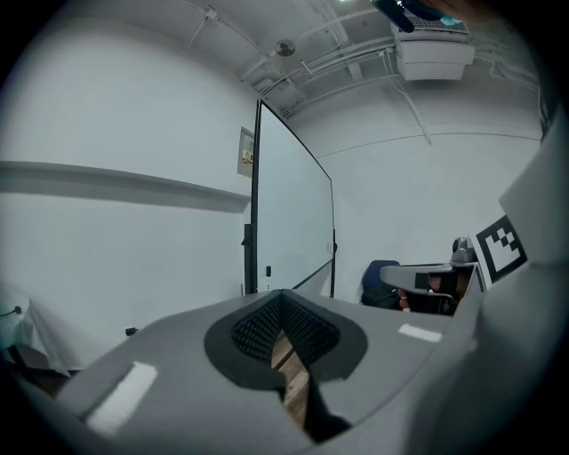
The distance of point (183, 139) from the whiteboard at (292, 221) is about 98.5 cm.
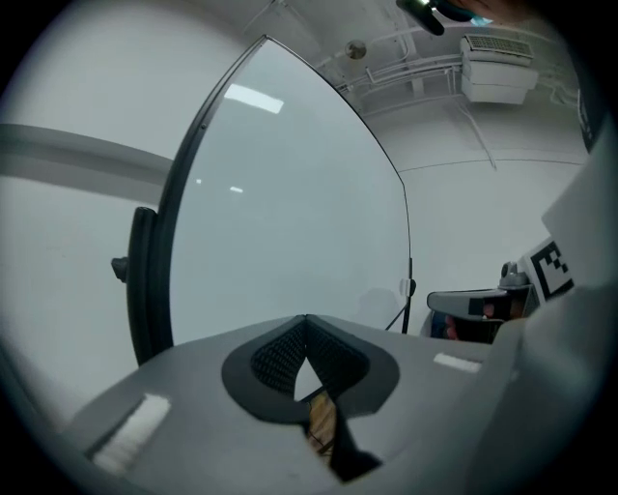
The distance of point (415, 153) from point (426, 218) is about 81.0 cm.
